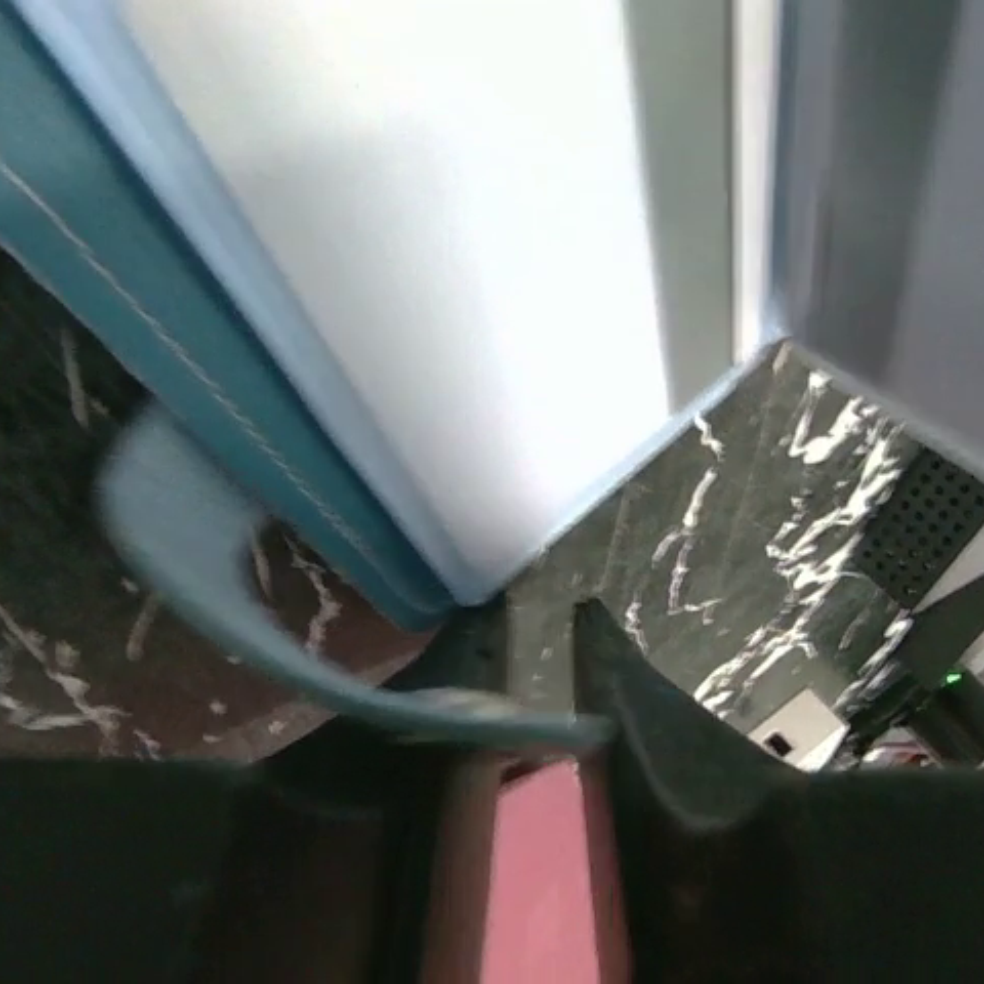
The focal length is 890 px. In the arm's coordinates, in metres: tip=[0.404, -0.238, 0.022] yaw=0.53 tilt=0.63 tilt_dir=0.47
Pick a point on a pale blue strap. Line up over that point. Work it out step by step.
Pale blue strap: pixel (208, 575)
Where the gripper would land: (515, 584)
Offset right in the picture: about -0.042 m
Offset up in the picture: about 0.047 m
Picture right, in the arm's axes = (cos(yaw), sin(yaw)) = (cos(0.53), sin(0.53)) = (0.863, 0.506)
Picture up, in the arm's axes = (-sin(yaw), cos(yaw)) = (-0.506, 0.863)
Move = offset right * picture right + offset up * picture up = -0.042 * (0.863, 0.506) + 0.047 * (-0.506, 0.863) = (-0.060, 0.019) m
Goal = tip + move = (0.404, -0.238) + (-0.060, 0.019) = (0.344, -0.219) m
Distance to move = sqrt((-0.060)^2 + 0.019^2) = 0.063 m
Lined up before moving (within 0.02 m)? 0.063 >= 0.02, so no
